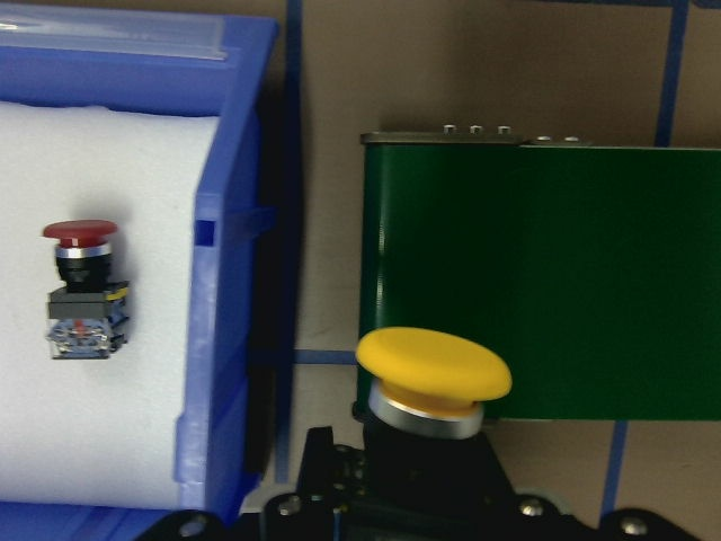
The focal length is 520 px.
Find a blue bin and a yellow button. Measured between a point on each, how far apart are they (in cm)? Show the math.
Blue bin: pixel (163, 76), depth ≈ 27.4 cm
Yellow button: pixel (446, 366), depth ≈ 15.4 cm
Offset across the image ≈ 18.4 cm
Depth offset = 27.4 - 15.4 = 12.0 cm
Distance = √(offset across the image² + depth offset²) = √(18.4² + 12.0²) = 22.0 cm
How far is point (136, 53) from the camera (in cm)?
26.4
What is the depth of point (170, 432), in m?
0.329
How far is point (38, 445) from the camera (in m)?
0.330
